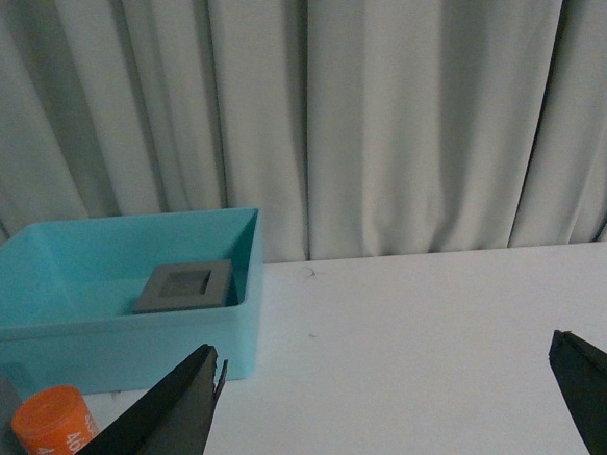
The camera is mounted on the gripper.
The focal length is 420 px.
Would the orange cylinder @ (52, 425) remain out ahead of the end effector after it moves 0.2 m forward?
no

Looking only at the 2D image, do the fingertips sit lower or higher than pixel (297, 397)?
higher

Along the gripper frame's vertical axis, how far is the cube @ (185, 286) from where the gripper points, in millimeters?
188 down

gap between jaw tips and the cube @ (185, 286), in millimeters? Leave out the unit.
392

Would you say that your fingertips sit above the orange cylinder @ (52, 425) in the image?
yes

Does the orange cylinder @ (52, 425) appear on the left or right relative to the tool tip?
left

